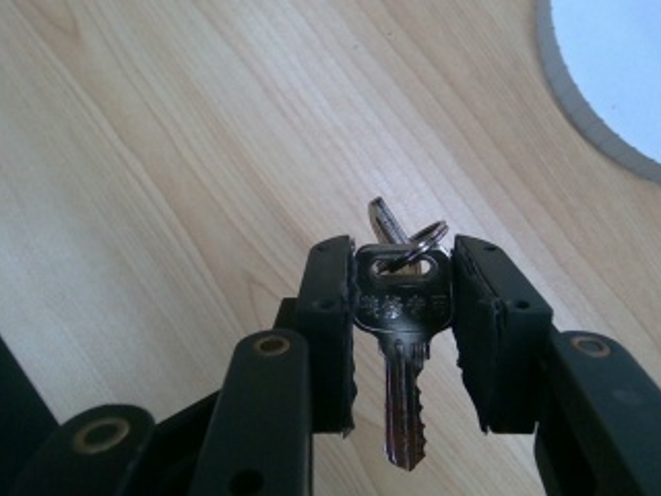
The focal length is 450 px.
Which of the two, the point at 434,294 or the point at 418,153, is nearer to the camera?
the point at 434,294

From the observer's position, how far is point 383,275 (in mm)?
87

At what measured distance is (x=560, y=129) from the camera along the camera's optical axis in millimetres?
212

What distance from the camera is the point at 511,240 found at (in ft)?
0.674

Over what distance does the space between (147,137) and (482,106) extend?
0.522 feet

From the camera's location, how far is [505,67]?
0.709ft

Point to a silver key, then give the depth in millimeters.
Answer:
(397,319), 86 millimeters

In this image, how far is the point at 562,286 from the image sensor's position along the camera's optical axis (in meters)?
0.203

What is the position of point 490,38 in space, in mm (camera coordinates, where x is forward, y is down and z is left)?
(218, -105, -80)

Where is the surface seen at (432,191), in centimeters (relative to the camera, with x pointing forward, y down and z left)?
(20.9, -2.7, -4.9)

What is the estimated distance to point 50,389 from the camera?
19.9cm

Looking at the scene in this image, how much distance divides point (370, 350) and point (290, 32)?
156mm

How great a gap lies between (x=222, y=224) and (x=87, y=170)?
0.066 meters

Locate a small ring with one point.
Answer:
(428, 234)

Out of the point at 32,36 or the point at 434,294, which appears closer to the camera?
the point at 434,294

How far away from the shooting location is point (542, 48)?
21.5 centimetres

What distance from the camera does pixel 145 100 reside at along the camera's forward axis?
0.215m

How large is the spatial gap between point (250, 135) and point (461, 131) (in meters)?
0.100
